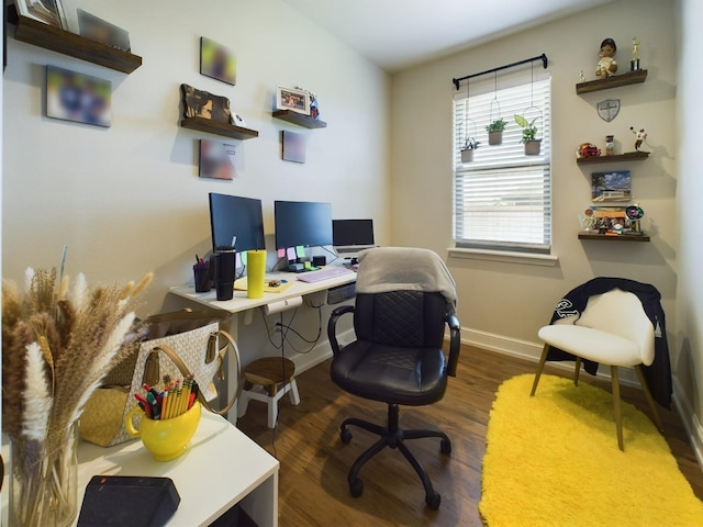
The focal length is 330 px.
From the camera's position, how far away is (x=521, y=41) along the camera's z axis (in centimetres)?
275

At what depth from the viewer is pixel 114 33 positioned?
155cm

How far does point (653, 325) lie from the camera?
184cm

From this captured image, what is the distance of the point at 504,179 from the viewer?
2928 millimetres

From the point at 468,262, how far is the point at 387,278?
153 cm

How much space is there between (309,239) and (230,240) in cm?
68

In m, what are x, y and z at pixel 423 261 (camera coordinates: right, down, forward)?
(0.40, -0.01, 1.86)

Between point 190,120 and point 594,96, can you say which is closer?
point 190,120

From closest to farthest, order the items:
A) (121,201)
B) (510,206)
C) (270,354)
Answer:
(121,201), (270,354), (510,206)

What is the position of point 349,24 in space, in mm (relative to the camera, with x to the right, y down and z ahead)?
(-13, -1895, 2650)

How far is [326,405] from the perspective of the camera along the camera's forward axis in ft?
7.02

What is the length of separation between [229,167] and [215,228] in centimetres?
56

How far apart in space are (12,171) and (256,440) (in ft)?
5.45

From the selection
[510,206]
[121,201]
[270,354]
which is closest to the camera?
[121,201]

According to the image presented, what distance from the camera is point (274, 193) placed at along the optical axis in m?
2.38

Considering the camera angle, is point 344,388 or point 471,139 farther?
point 471,139

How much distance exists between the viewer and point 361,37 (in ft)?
9.32

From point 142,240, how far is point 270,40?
1.62m

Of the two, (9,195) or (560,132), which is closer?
(9,195)

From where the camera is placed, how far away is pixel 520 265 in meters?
2.86

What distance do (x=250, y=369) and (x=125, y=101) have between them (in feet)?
5.24

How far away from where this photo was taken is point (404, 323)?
1.87 m

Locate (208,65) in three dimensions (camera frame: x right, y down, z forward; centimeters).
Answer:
(-84, -116, 195)
